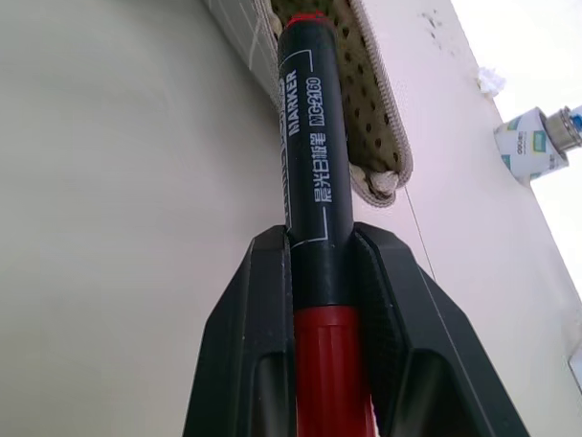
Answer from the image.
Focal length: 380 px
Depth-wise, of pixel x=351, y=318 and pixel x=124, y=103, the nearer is pixel x=351, y=318.
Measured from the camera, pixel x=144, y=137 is 15.3 cm away.
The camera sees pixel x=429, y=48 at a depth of 51.5 cm.
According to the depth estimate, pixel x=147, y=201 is 14.3 cm from the camera.
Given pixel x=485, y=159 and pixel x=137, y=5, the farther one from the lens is pixel x=485, y=159.
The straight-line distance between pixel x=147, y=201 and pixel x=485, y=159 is 46.1 cm.
